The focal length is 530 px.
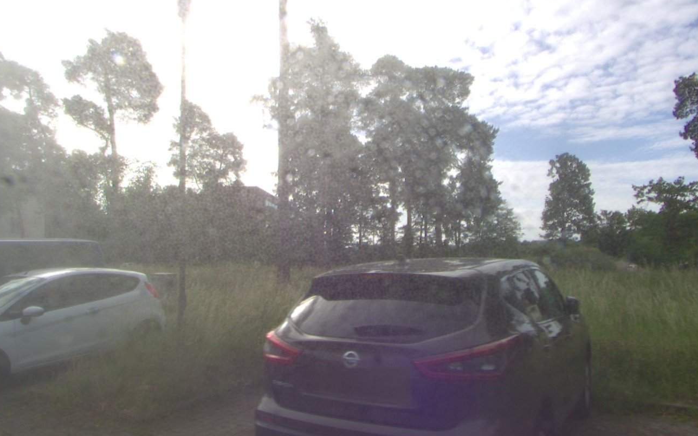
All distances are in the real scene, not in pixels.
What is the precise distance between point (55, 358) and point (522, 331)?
656 centimetres

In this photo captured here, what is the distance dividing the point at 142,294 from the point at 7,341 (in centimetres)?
222

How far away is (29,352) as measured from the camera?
671cm

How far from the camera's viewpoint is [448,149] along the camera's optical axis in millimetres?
53107

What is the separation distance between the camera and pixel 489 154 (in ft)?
158

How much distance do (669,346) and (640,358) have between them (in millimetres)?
677

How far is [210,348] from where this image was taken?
21.2 feet

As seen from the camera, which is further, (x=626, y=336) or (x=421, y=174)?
(x=421, y=174)

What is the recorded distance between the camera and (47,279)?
23.6ft

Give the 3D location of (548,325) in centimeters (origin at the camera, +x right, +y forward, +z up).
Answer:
(141, 377, -74)

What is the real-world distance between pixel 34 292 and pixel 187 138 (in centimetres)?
282

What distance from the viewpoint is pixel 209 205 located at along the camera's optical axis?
6932cm

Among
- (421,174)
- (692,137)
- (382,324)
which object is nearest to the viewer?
(382,324)

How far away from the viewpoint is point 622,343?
7.61 metres

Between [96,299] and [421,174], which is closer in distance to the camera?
[96,299]

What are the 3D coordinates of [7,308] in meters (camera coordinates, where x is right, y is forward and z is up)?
(-4.35, 6.58, -1.11)

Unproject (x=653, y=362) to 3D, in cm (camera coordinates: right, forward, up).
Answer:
(354, 619, -161)

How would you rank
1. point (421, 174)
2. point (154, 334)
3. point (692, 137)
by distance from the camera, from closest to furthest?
point (154, 334) → point (692, 137) → point (421, 174)

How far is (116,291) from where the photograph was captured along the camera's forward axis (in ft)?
28.0

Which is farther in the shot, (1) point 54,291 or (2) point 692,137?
(2) point 692,137

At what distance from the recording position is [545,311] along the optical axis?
3893mm

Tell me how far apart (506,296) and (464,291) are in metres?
0.29

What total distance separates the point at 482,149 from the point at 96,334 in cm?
4230
